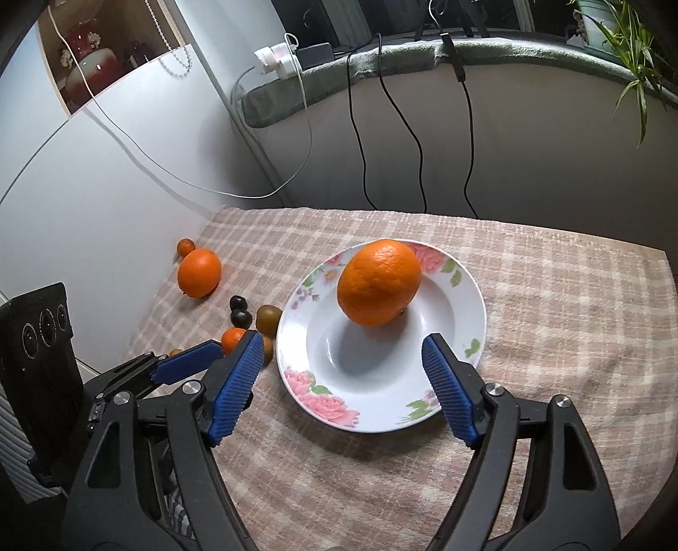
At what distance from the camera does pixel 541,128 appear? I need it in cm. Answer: roughly 23.6 cm
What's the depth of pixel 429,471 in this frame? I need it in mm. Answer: roughly 139 mm
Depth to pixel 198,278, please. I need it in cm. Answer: roughly 33.1 cm
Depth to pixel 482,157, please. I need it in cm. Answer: roughly 32.5 cm
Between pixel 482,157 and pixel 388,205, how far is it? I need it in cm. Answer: roughly 21.5 cm
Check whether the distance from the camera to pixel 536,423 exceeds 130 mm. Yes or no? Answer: no
